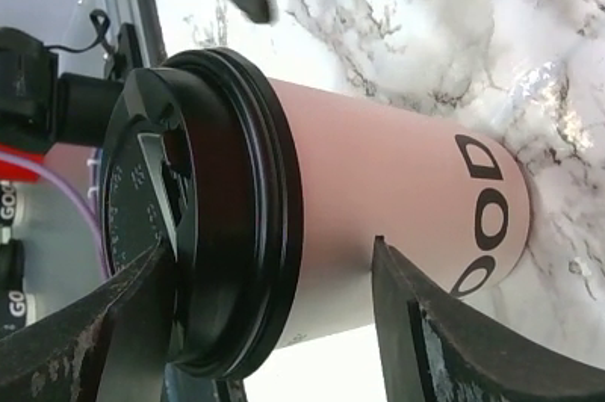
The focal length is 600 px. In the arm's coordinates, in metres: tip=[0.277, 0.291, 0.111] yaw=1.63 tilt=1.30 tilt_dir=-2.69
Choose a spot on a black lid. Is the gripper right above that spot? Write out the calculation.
Black lid: pixel (198, 148)
Where the gripper would land: (489, 272)
Offset right in the image ≈ 0.010 m (measured parallel to the ground, though from here the point appears left of the landing spot)
Offset up in the image ≈ 0.021 m
Image right, in the arm's axes = (cos(yaw), sin(yaw)) = (cos(1.63), sin(1.63)) = (-0.059, 0.998)
Image up, in the arm's axes = (-sin(yaw), cos(yaw)) = (-0.998, -0.059)
Move = offset right * image right + offset up * image up = 0.010 * (-0.059, 0.998) + 0.021 * (-0.998, -0.059) = (-0.022, 0.009) m
Target = tip + move = (0.277, 0.291) + (-0.022, 0.009) = (0.255, 0.300) m
Distance to move = sqrt((-0.022)^2 + 0.009^2) = 0.024 m
Lined up (within 0.02 m)? 0.024 >= 0.02, so no
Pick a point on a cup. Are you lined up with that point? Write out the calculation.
Cup: pixel (273, 182)
Where the gripper would land: (489, 272)
Offset right in the image ≈ 0.017 m (measured parallel to the ground, though from here the point appears left of the landing spot)
Offset up in the image ≈ 0.015 m
Image right, in the arm's axes = (cos(yaw), sin(yaw)) = (cos(1.63), sin(1.63)) = (-0.059, 0.998)
Image up, in the arm's axes = (-sin(yaw), cos(yaw)) = (-0.998, -0.059)
Move = offset right * image right + offset up * image up = 0.017 * (-0.059, 0.998) + 0.015 * (-0.998, -0.059) = (-0.016, 0.016) m
Target = tip + move = (0.277, 0.291) + (-0.016, 0.016) = (0.261, 0.307) m
Distance to move = sqrt((-0.016)^2 + 0.016^2) = 0.023 m
Lined up (within 0.02 m)? 0.023 >= 0.02, so no
